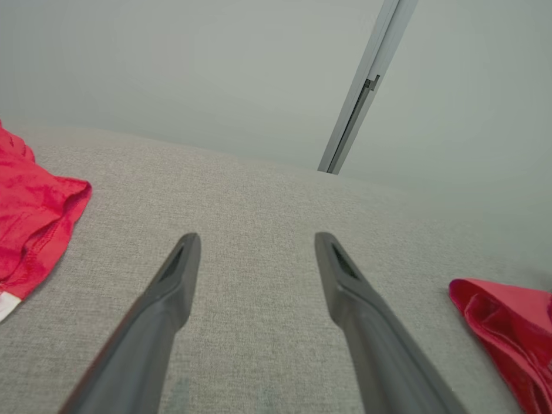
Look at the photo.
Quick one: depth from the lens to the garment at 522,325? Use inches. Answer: 8.3 inches
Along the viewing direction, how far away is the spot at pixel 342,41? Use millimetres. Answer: 605 millimetres
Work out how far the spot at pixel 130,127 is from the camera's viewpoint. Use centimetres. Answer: 63.7 centimetres
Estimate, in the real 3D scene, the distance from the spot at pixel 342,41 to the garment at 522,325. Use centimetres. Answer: 58.7 centimetres
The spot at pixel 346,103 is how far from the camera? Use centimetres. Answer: 68.7 centimetres
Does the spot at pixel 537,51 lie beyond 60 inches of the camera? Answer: No
